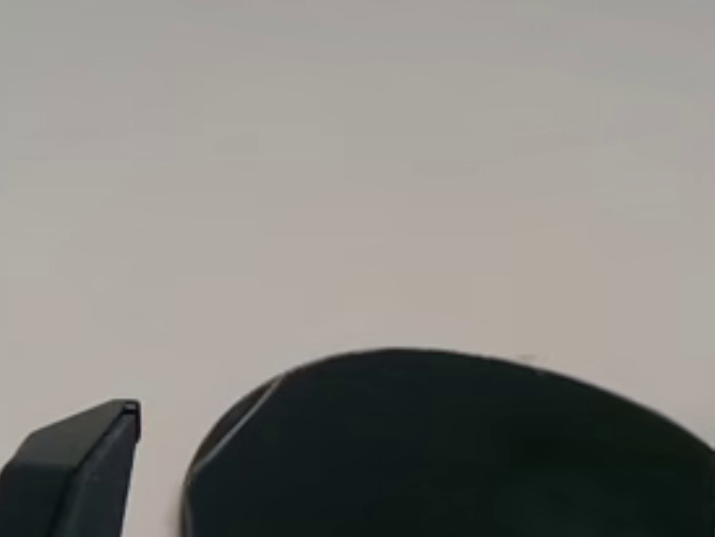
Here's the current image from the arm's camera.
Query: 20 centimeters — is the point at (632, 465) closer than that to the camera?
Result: No.
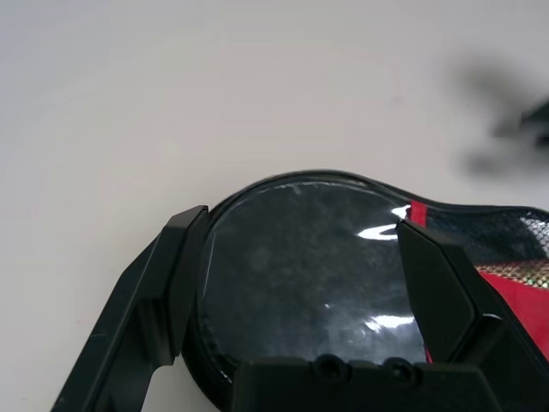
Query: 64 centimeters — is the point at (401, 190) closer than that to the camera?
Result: Yes.
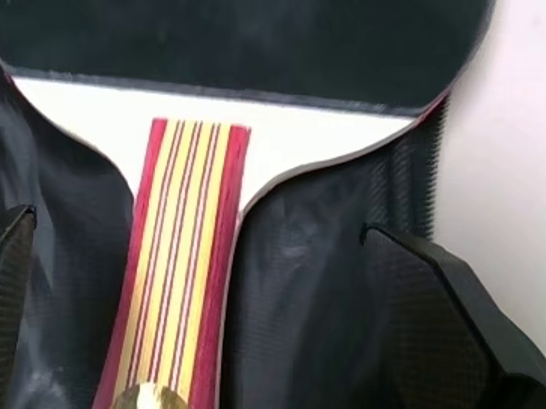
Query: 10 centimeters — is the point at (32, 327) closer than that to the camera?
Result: No.
